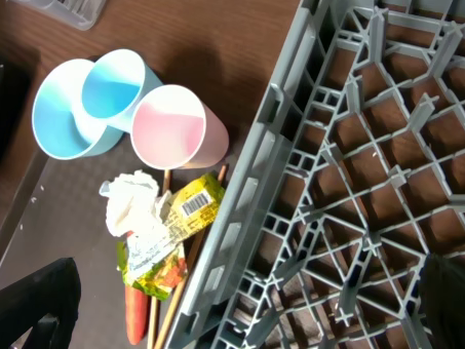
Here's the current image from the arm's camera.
When the gripper slides sideways to push the light-blue cup located at (121, 80), which side of the gripper leads, left or right, from the camera's view?
A: right B: left
Answer:
B
Splitting the image down the middle and listing items per half, on which half's list, left or right, does the light-blue cup located at (121, 80) appear?
A: right B: left
Answer:
B
Suppose the image is mirrored top-to-bottom; is the pink cup located at (180, 139) then positioned higher in it than the light-blue cup located at (121, 80)?
A: yes B: no
Answer:
A
